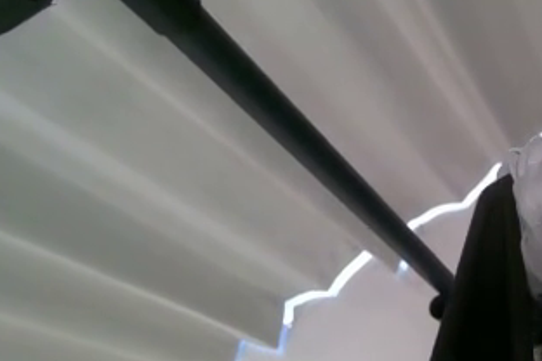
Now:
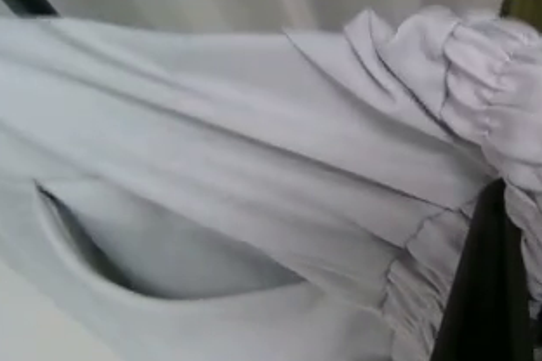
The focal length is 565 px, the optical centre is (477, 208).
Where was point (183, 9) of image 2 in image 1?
[367, 138]
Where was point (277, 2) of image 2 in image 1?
[445, 105]
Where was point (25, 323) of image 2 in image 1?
out of view
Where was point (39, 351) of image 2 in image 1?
out of view
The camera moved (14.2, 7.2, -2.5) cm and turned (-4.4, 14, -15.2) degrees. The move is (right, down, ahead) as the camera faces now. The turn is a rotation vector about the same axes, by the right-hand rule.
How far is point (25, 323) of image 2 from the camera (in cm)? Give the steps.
Match in image 1: out of view, so can't triangulate
Depth by eye ≈ 121.9 cm
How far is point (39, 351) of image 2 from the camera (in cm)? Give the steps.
Match in image 1: out of view, so can't triangulate
Depth by eye ≈ 118.8 cm
